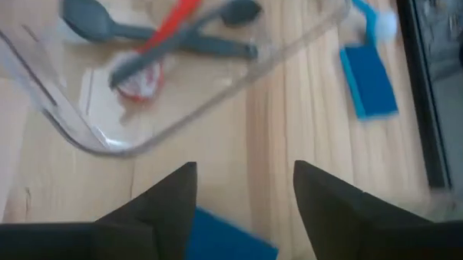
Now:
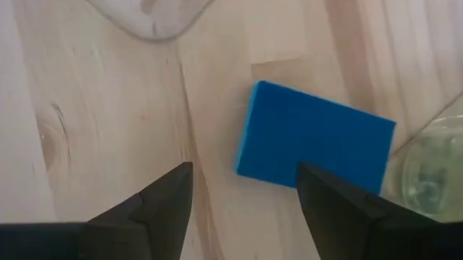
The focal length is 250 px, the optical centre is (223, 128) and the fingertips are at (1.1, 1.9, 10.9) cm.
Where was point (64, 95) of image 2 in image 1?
[37, 181]
